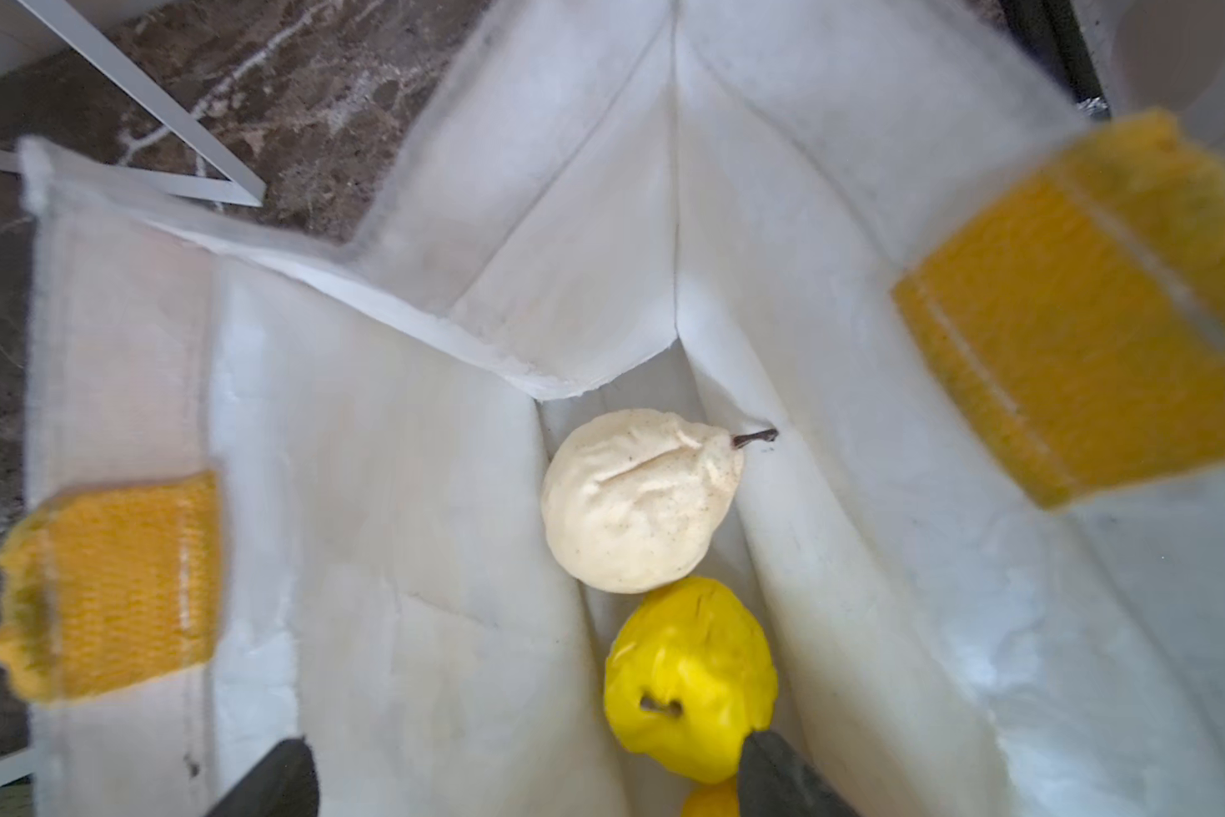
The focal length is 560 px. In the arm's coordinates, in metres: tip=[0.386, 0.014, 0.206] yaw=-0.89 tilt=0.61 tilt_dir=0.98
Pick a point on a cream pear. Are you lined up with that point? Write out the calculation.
Cream pear: at (639, 504)
Going straight down, the gripper lands at: (598, 602)
Offset right in the image ≈ 0.020 m
Offset up in the image ≈ 0.043 m
Image right, in the arm's axes = (cos(yaw), sin(yaw)) = (cos(-0.89), sin(-0.89)) = (0.629, -0.777)
Image up, in the arm's axes = (-sin(yaw), cos(yaw)) = (0.777, 0.629)
Move = offset right × image right + offset up × image up = 0.020 × (0.629, -0.777) + 0.043 × (0.777, 0.629) = (0.046, 0.012) m
New position = tip + move = (0.386, 0.014) + (0.046, 0.012) = (0.432, 0.026) m
Length of the move = √(0.046² + 0.012²) = 0.048 m
Lined up (within 0.02 m)? 0.048 ≥ 0.02, so no
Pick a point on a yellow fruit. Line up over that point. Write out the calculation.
Yellow fruit: at (690, 679)
Going straight down, the gripper lands at: (598, 602)
Offset right in the image ≈ 0.037 m
Offset up in the image ≈ -0.017 m
Image right, in the arm's axes = (cos(yaw), sin(yaw)) = (cos(-0.89), sin(-0.89)) = (0.629, -0.777)
Image up, in the arm's axes = (-sin(yaw), cos(yaw)) = (0.777, 0.629)
Move = offset right × image right + offset up × image up = 0.037 × (0.629, -0.777) + (-0.017) × (0.777, 0.629) = (0.010, -0.039) m
New position = tip + move = (0.386, 0.014) + (0.010, -0.039) = (0.396, -0.025) m
Length of the move = √(0.010² + (-0.039)²) = 0.040 m
Lined up before moving (within 0.02 m)? 0.040 ≥ 0.02, so no
